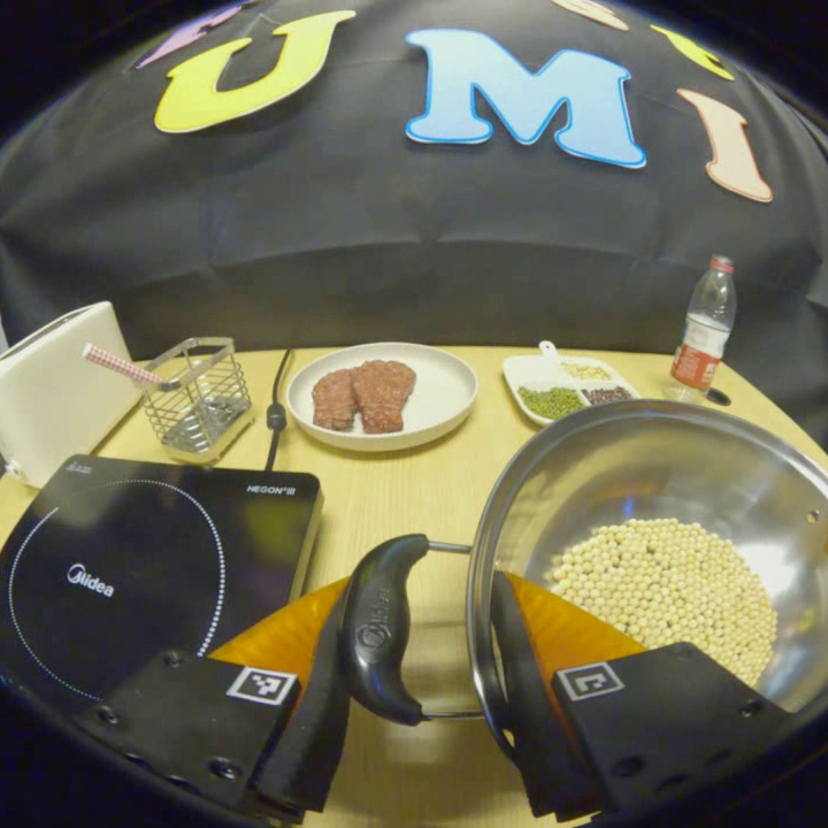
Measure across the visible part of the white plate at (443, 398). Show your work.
Real size ~ 21.5 cm
Opposite edges: (286, 397), (474, 397)
Size in the image = 474 - 286 = 188 px
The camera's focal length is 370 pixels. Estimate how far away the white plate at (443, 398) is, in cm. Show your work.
Depth = focal length * real size / size in the image = 370 * 21.5 / 188 = 42.3 cm
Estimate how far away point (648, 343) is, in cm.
55.6
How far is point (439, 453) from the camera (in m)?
0.35
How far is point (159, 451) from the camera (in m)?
0.34
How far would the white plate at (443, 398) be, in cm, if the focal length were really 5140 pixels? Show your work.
Depth = focal length * real size / size in the image = 5140 * 21.5 / 188 = 587.8 cm
